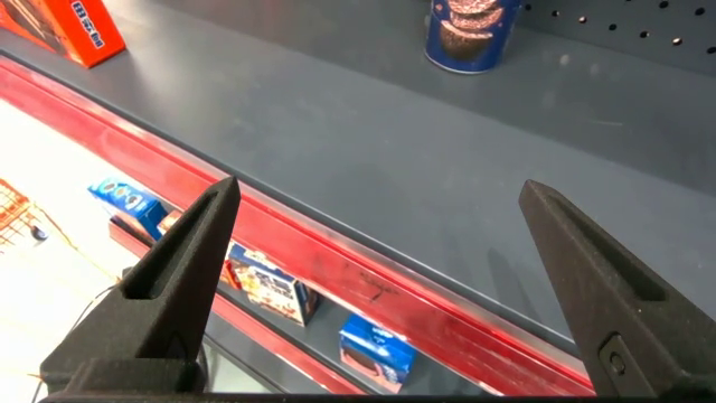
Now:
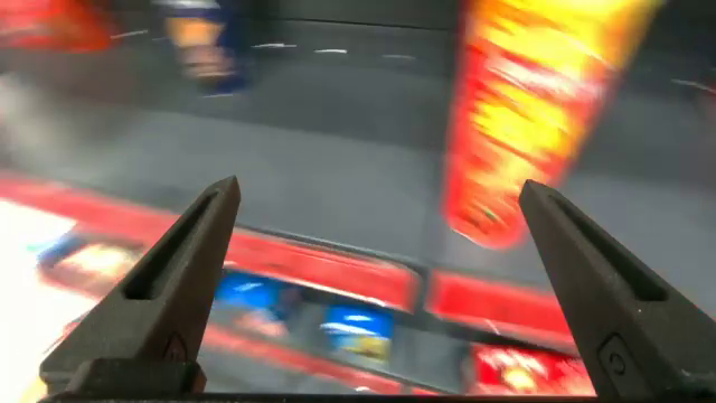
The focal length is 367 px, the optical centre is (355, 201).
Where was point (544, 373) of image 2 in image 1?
out of view
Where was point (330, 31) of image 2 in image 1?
out of view
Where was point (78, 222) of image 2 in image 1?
hidden
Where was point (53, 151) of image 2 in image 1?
[185, 80]
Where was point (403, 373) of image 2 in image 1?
out of view
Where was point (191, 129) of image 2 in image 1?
[397, 89]
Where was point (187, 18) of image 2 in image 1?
out of view
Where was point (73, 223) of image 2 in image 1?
hidden
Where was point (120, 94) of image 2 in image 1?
[279, 16]
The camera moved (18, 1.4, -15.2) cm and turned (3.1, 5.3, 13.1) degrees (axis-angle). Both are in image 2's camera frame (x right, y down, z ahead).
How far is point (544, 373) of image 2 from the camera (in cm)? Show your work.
Match in image 1: out of view, so can't triangulate
Estimated depth ≈ 48.4 cm
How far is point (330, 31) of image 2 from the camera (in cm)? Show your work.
Match in image 1: out of view, so can't triangulate
Estimated depth ≈ 51.7 cm
